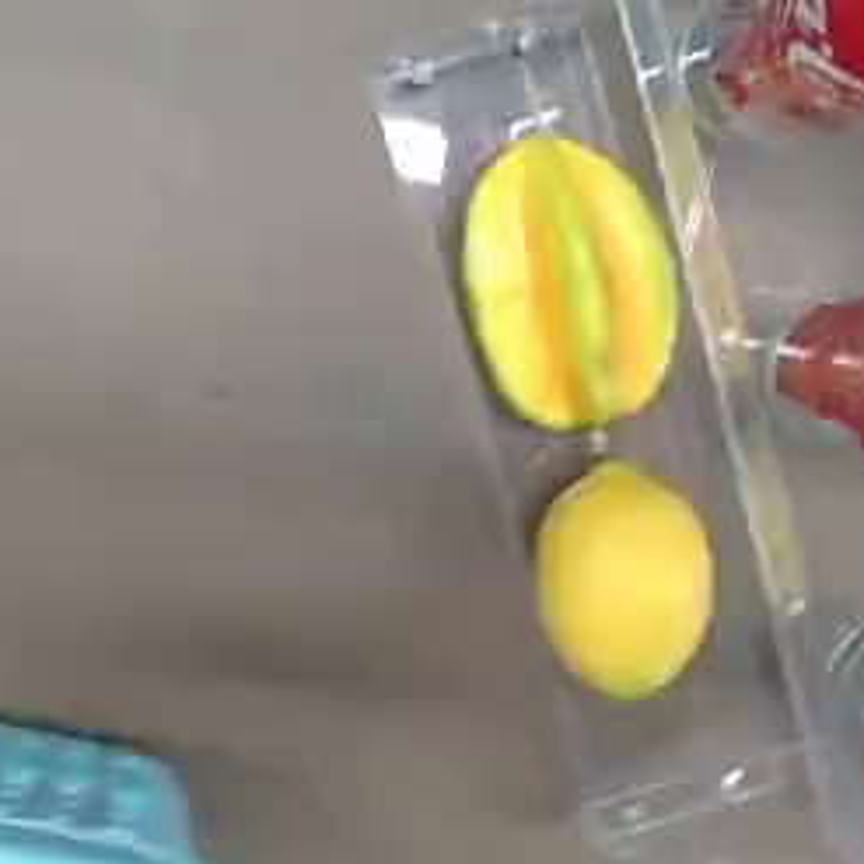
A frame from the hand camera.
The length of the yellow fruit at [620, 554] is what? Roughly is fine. 3 inches
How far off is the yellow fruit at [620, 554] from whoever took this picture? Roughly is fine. 19 inches
